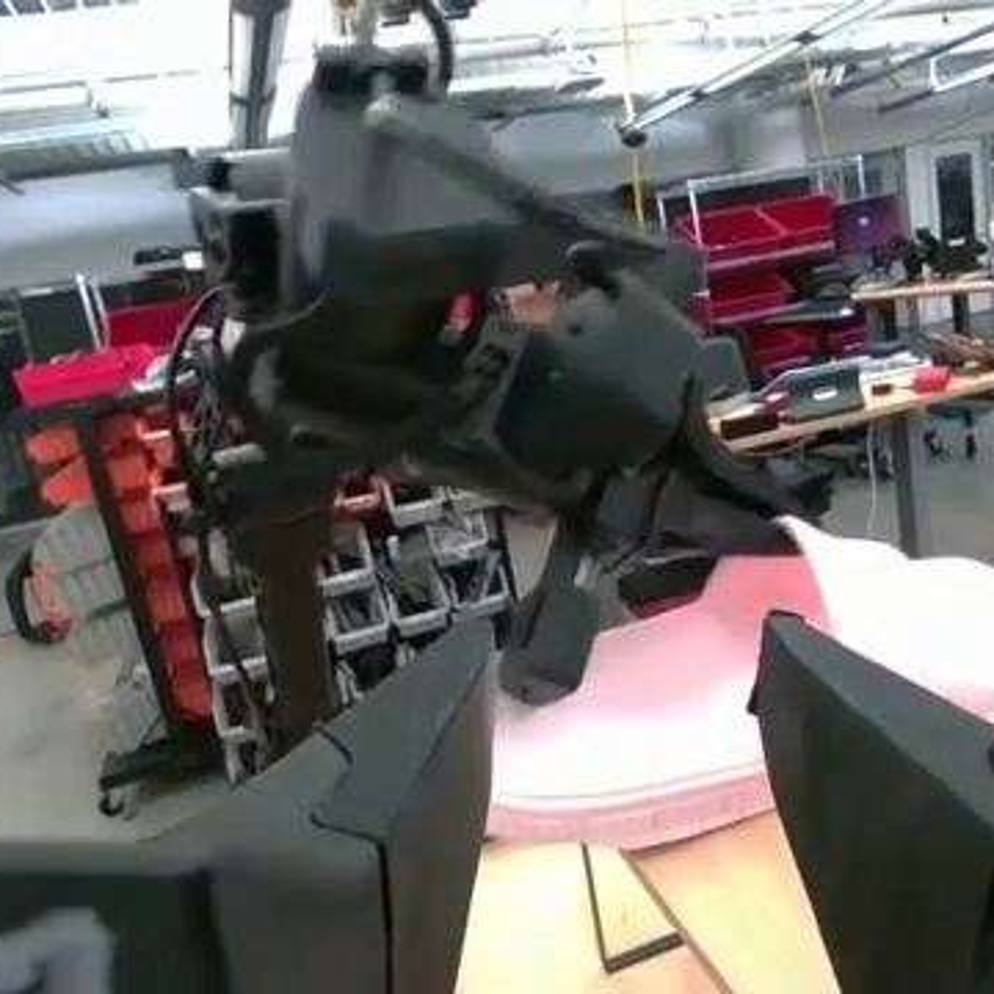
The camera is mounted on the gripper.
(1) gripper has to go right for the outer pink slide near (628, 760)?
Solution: yes
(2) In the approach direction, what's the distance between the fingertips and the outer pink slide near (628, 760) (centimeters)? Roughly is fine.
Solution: about 16 cm
